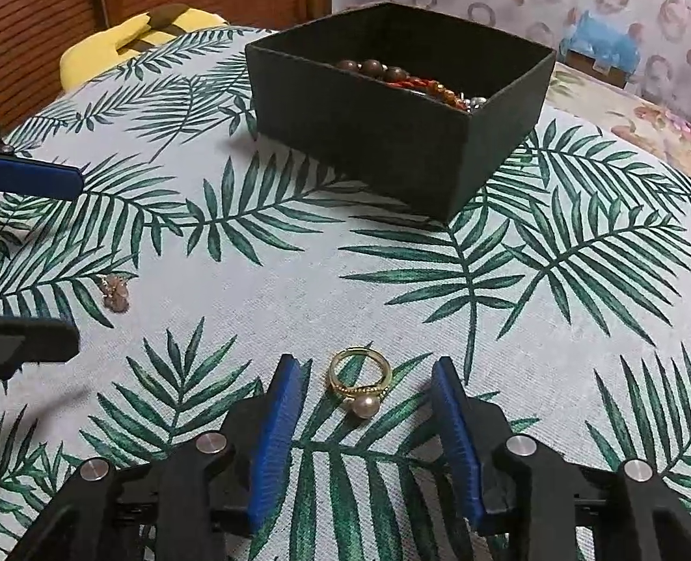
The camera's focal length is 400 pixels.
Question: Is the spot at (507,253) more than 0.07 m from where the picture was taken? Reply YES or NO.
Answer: YES

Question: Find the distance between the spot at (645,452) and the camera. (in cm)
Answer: 10.4 cm

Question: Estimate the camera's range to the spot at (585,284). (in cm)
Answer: 15.1 cm

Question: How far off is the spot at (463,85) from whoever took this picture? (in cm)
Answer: 23.8 cm

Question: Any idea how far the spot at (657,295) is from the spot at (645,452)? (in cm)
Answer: 7.9 cm

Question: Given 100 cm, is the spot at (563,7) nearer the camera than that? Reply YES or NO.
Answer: NO

